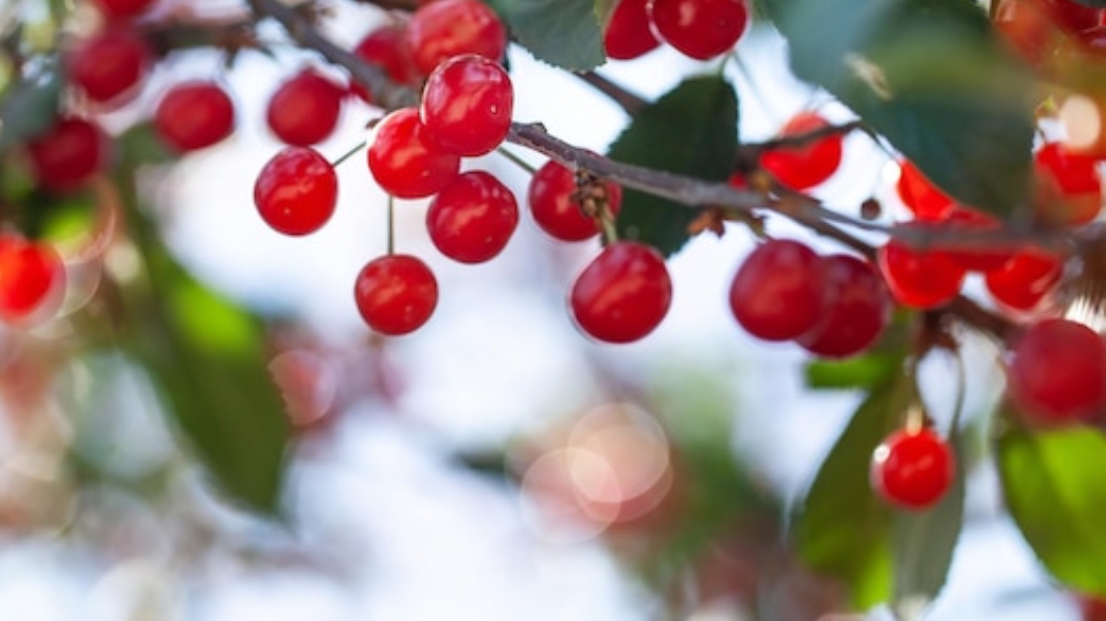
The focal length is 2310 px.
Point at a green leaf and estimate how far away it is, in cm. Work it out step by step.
Pixel: (679, 151)
Edges: (638, 238), (712, 77)
Size in the image = √((712 − 638)² + (238 − 77)²) = 177 px
Real size ≈ 3.1 cm
Distance from the camera = focal length × real size / size in the image = 2310 × 3.1 / 177 = 40.5 cm
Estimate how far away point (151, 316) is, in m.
0.62
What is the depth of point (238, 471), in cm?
57.6
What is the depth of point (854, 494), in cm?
46.0
